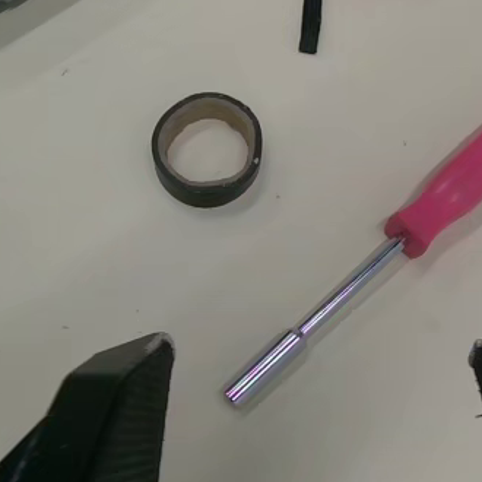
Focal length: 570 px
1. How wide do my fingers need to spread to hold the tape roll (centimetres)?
4.0
